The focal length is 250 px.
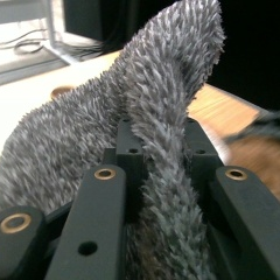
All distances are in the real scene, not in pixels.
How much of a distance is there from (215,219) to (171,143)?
1.10 inches

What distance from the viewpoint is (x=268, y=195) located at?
0.07 m

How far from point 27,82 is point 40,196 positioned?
42.6cm

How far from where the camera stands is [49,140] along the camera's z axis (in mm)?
134

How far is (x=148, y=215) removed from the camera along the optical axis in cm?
8.0

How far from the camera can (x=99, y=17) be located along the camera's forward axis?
1.80 metres

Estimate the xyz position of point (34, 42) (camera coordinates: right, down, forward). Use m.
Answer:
(-0.877, -0.809, 2.093)

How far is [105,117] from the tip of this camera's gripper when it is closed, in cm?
4.0

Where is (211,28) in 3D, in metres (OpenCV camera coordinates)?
(0.032, -0.049, 0.112)

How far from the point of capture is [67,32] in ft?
6.94

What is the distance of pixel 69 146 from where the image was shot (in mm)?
131

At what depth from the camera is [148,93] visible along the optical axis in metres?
0.10

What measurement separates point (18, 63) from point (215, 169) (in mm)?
2022

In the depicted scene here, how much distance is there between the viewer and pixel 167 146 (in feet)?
0.28

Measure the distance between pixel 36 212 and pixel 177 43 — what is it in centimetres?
8.2

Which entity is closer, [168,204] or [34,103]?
[168,204]

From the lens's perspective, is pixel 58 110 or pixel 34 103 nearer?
pixel 58 110

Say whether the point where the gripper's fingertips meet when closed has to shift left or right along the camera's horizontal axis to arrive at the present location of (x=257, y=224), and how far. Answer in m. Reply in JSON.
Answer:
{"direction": "right", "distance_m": 0.021}

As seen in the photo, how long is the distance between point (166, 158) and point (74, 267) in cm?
4.6

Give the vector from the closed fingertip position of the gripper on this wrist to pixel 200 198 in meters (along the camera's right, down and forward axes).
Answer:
(0.015, 0.024, -0.025)

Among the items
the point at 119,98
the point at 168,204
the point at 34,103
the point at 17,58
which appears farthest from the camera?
the point at 17,58

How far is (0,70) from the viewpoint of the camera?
5.646ft

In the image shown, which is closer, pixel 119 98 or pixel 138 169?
pixel 138 169

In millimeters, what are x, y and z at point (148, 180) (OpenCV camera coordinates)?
(3, 13, 84)

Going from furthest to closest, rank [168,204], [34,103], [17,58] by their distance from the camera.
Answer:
[17,58], [34,103], [168,204]

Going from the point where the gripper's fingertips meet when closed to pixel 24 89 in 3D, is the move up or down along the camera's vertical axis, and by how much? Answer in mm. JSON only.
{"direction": "up", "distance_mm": 88}
